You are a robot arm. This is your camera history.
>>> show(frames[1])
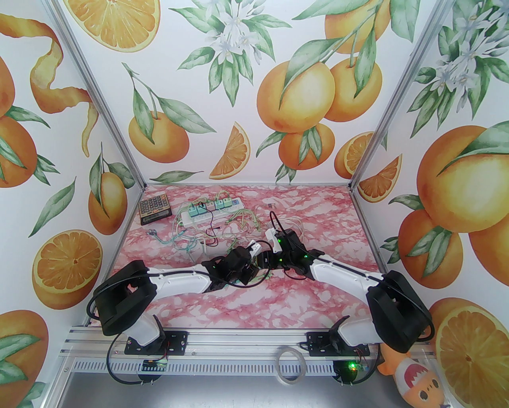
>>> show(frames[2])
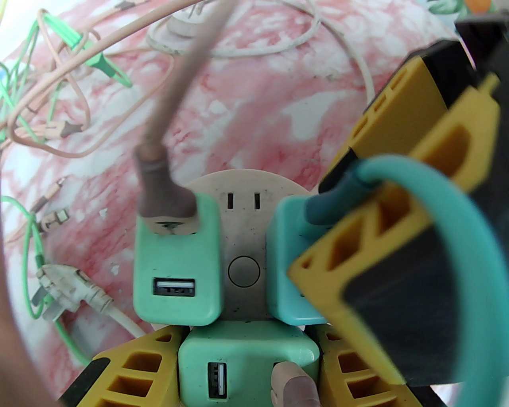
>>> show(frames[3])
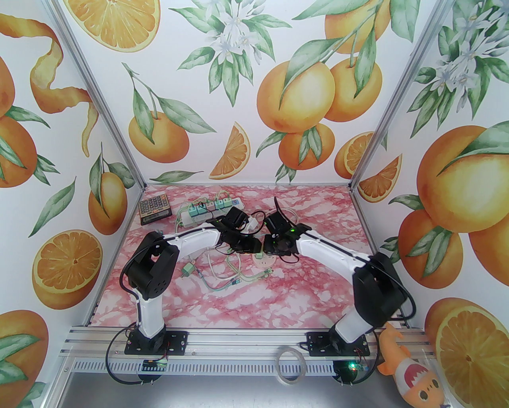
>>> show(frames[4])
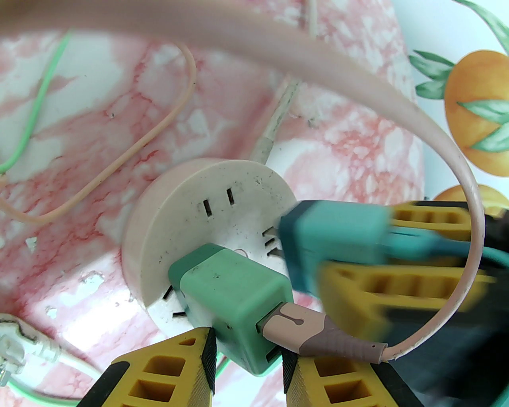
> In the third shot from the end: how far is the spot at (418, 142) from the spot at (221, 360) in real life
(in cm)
8.8 centimetres
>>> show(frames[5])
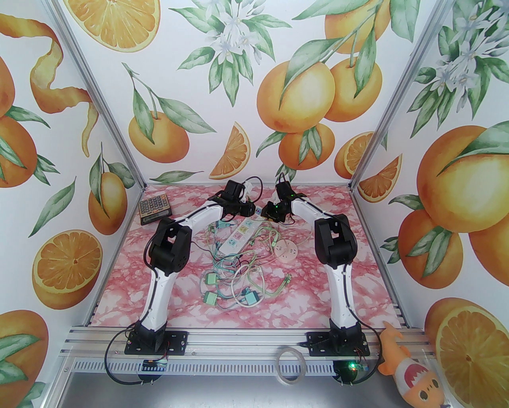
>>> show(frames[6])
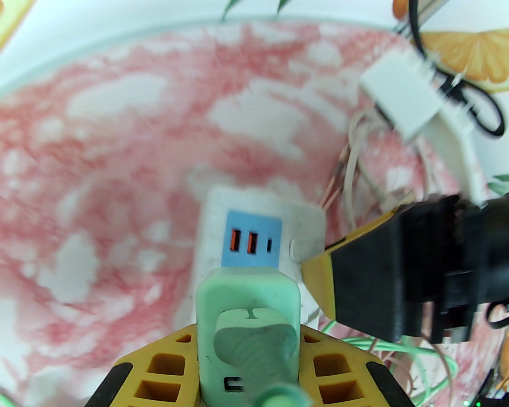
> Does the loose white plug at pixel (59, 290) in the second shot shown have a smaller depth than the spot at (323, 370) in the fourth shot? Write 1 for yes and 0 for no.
0
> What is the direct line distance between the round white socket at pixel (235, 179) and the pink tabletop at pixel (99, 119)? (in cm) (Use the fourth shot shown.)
6.9 centimetres
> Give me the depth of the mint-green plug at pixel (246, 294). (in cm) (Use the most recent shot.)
6.2 centimetres
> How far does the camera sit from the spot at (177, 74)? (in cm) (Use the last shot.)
19.9 centimetres
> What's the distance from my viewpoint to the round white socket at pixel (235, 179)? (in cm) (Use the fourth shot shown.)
11.8 centimetres
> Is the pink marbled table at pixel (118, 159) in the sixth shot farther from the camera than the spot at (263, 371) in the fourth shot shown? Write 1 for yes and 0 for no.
1
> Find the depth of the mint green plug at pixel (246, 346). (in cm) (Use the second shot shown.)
6.4 centimetres
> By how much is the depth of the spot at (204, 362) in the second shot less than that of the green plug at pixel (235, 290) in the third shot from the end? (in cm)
2.0 centimetres
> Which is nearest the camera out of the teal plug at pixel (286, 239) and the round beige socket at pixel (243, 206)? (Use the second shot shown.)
The teal plug
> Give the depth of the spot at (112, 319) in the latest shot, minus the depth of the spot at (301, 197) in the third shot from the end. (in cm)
-5.8 centimetres
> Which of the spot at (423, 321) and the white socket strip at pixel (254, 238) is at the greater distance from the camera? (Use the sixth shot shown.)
The white socket strip at pixel (254, 238)
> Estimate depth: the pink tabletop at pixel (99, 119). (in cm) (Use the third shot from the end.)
10.3 centimetres
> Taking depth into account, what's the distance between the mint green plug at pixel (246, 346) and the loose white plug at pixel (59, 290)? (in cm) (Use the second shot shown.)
11.1 centimetres
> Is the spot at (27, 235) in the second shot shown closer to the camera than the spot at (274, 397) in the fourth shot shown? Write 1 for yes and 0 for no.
1
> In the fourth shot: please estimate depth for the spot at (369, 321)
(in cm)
6.7 centimetres
